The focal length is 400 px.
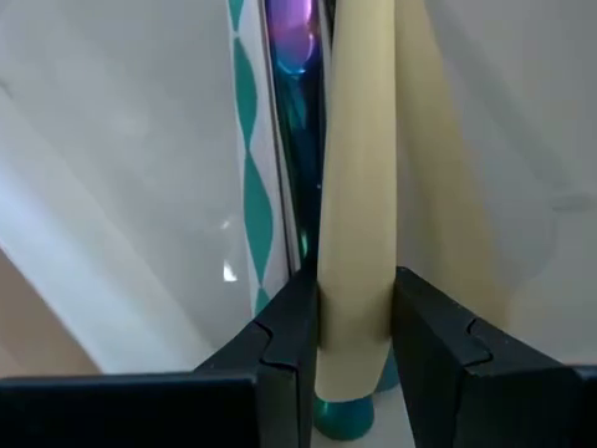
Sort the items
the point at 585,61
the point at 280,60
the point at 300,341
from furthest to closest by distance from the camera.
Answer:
the point at 585,61, the point at 280,60, the point at 300,341

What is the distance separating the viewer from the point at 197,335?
13.5 centimetres

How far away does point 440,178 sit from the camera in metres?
0.122

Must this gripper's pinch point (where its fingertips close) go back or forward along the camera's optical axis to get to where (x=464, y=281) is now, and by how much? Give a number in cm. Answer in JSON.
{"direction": "forward", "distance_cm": 2.1}

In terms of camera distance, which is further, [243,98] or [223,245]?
[223,245]

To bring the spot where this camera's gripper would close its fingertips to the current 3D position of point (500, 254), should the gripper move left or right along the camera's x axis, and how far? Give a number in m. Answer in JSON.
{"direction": "right", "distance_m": 0.051}

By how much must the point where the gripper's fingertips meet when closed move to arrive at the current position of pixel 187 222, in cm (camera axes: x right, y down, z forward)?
(-5.2, -1.8, 2.3)

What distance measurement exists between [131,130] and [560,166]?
0.456 feet

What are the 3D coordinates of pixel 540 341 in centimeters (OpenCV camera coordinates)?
(8.5, 4.1, 13.7)

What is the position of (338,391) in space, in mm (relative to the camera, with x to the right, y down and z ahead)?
(11, 43, 104)

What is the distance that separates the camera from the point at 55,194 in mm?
134

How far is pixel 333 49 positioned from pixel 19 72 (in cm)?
10.6

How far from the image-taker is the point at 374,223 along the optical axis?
0.289 feet

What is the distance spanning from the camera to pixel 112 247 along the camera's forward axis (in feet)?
0.440

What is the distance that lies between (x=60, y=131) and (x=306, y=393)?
0.114m

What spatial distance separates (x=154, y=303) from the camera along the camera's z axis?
13.5cm

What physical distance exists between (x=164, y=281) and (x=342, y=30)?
9.4 cm

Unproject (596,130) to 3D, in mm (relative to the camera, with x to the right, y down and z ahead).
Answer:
(99, -31, 127)

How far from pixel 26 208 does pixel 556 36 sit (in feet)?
0.588

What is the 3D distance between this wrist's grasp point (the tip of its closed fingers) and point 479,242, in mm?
49

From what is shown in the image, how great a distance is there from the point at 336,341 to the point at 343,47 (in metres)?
0.066

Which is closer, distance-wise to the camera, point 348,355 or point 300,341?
point 300,341

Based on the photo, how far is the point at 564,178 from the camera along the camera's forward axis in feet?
0.421

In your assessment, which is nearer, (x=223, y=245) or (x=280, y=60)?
(x=280, y=60)

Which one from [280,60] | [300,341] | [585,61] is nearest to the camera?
[300,341]

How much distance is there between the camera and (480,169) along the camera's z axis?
0.126m

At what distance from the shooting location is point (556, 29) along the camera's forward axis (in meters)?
0.123
